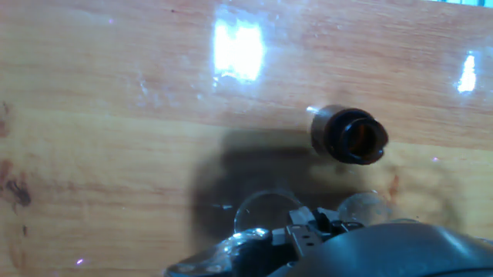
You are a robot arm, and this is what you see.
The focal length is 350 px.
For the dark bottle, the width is 5.3 cm.
